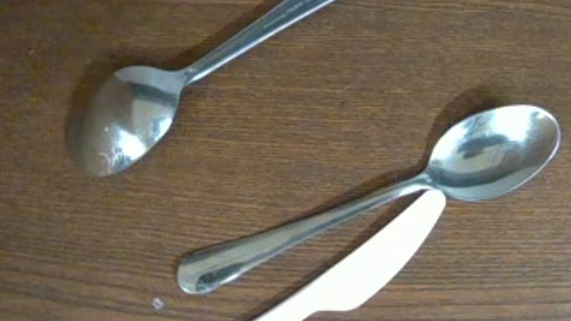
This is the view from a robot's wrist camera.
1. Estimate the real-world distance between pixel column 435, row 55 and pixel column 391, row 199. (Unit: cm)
Around 8 cm
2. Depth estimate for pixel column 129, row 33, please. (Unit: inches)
Around 12 in
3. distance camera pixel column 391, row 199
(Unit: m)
Around 0.27 m
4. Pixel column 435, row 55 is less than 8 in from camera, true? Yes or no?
No
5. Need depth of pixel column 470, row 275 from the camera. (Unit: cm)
Around 26 cm
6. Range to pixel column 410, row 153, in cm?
Around 27 cm
